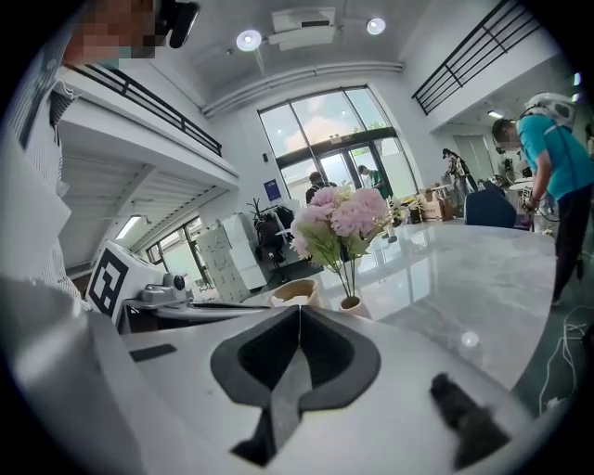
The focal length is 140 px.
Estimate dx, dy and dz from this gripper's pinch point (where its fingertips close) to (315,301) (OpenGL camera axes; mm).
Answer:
(47, -110, -224)

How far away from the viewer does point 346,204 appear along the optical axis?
0.145 m

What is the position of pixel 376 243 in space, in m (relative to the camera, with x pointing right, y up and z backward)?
(1.746, -0.174, -2.938)

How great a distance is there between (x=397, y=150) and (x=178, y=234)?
740.8 cm

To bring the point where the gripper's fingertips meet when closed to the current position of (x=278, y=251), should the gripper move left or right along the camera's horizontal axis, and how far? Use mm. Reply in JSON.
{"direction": "left", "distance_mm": 389}

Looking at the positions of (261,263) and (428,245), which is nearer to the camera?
(428,245)

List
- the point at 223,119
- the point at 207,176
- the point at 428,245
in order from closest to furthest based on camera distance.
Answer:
the point at 428,245
the point at 207,176
the point at 223,119

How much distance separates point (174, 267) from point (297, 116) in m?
6.348

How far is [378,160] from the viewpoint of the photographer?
129.67 inches

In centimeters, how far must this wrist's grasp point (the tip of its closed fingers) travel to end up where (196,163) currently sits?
265.1

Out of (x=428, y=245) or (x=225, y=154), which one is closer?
(x=428, y=245)

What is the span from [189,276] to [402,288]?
4.990 m

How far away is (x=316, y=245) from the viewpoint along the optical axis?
213 millimetres

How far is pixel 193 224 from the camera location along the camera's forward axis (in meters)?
3.799

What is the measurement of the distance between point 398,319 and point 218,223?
11.654 feet

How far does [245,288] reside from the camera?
3.126 metres

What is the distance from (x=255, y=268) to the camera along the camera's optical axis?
9.676 ft

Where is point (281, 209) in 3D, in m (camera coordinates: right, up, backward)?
(-0.389, 0.594, -3.062)

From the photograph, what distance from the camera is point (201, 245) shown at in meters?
3.059

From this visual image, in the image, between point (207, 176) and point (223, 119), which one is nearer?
point (207, 176)

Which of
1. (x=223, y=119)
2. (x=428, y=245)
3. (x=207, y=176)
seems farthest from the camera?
(x=223, y=119)

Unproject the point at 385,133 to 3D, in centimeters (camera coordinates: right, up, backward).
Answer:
(251.3, 299.5, -314.8)

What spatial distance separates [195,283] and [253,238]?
2.624 m

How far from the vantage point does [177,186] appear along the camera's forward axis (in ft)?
7.711

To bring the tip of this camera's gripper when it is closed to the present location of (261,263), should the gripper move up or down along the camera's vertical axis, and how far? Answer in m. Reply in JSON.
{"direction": "down", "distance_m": 0.567}

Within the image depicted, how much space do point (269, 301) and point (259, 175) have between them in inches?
135.76

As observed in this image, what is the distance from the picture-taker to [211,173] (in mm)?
2186
